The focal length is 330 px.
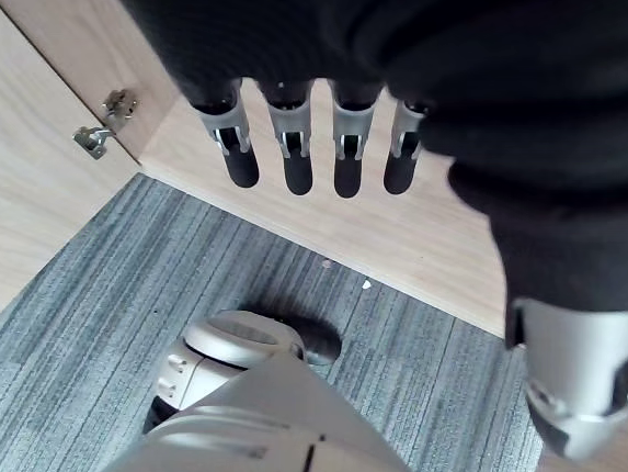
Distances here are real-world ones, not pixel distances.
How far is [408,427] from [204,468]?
528 mm

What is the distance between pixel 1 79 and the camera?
0.345 m

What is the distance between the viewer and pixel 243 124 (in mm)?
137

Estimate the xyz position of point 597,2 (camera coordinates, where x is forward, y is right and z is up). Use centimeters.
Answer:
(3.4, 3.0, 2.5)

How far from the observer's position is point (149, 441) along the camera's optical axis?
122 millimetres

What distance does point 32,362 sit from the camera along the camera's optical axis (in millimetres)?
544

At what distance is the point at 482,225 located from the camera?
0.573m

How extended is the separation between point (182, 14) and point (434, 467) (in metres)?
0.653

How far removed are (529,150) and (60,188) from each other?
574 mm

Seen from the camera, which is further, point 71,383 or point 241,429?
point 71,383

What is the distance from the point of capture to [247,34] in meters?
0.066

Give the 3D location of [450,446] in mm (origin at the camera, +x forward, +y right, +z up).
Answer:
(527, 228, -349)

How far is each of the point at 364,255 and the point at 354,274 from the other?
0.201 feet

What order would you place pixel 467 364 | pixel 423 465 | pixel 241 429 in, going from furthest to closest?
pixel 467 364 → pixel 423 465 → pixel 241 429

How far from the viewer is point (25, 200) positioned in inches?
17.51

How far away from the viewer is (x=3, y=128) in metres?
0.373

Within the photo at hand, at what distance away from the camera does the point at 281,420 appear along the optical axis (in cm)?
14.1

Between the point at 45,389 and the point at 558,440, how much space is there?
0.690 meters

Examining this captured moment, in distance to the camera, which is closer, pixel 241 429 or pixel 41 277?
pixel 241 429

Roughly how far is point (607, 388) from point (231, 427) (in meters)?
0.123

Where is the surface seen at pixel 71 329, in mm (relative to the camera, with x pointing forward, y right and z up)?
(560, -388, -152)

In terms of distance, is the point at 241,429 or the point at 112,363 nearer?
the point at 241,429

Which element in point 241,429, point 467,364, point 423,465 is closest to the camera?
point 241,429
